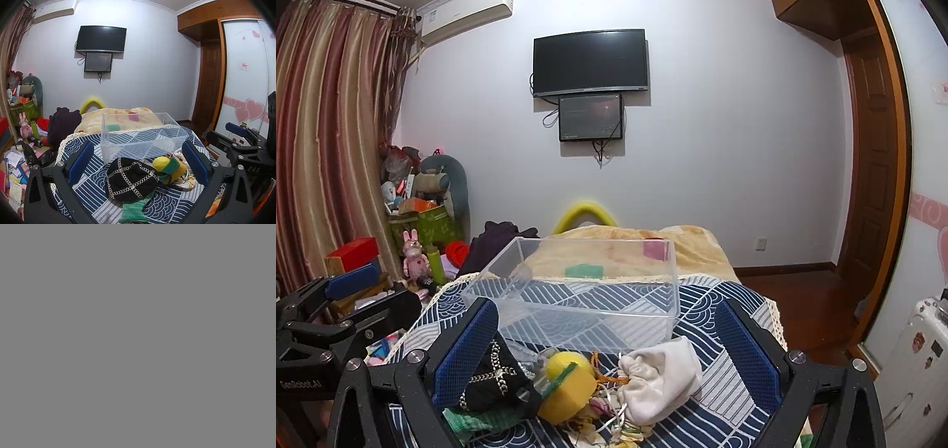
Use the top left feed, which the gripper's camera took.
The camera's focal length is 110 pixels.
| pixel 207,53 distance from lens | 1.7 m. |
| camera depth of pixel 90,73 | 1.4 m. |
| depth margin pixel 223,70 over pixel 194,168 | 0.9 m. |
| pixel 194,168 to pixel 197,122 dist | 2.5 m. |
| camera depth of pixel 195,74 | 2.1 m. |
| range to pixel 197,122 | 2.2 m. |
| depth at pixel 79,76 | 1.3 m. |
